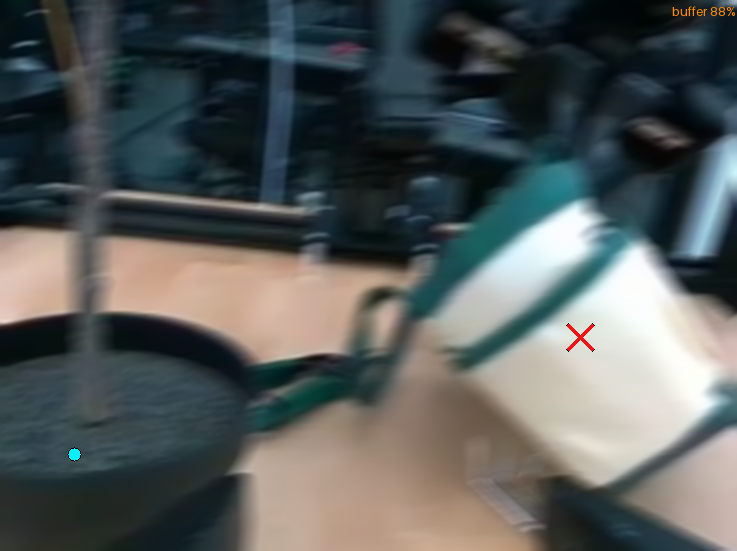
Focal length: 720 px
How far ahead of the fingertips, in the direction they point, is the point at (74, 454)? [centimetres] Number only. 12.6
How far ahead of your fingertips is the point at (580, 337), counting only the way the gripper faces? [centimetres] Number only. 20.3
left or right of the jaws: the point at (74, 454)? left
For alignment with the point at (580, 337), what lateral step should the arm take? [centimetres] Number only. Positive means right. 10.1
